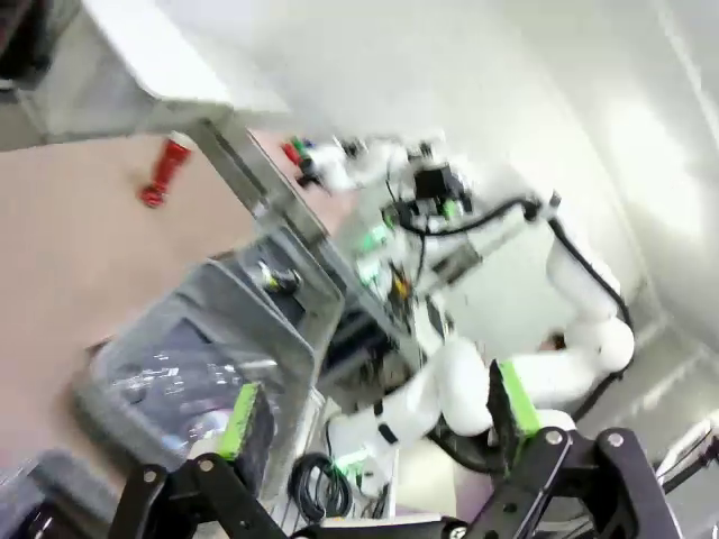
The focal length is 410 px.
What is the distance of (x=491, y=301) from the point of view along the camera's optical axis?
381.1cm

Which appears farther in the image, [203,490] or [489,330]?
[489,330]

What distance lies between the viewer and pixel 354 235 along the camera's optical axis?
2372 mm

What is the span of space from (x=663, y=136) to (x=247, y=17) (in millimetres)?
2801

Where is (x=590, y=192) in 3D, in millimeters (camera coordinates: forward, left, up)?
(3280, -2115, 767)

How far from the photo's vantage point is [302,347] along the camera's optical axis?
572 millimetres

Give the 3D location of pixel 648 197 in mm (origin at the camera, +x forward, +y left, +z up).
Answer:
(2545, -2224, 608)

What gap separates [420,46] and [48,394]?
11.781 ft

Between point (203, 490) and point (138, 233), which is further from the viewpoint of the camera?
point (138, 233)

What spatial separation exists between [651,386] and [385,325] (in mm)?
2457

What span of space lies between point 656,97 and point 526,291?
229.1 cm

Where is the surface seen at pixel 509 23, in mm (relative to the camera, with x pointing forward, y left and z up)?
(2853, -1278, 2167)

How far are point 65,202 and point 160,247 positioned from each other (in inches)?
6.89

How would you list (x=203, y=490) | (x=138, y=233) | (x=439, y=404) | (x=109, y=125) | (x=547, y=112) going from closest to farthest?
(x=203, y=490)
(x=138, y=233)
(x=439, y=404)
(x=109, y=125)
(x=547, y=112)

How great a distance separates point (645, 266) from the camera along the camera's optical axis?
3372 mm

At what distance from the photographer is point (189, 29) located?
188.3 centimetres

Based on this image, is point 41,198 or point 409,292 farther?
point 409,292

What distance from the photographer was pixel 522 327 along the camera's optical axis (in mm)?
3849

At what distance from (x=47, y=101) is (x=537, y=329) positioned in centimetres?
432.9

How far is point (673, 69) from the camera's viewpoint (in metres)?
1.48

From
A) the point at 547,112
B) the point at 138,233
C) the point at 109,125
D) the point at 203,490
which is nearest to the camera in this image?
the point at 203,490

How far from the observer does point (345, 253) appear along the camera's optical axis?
6.629 ft

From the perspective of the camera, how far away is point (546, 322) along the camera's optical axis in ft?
12.46
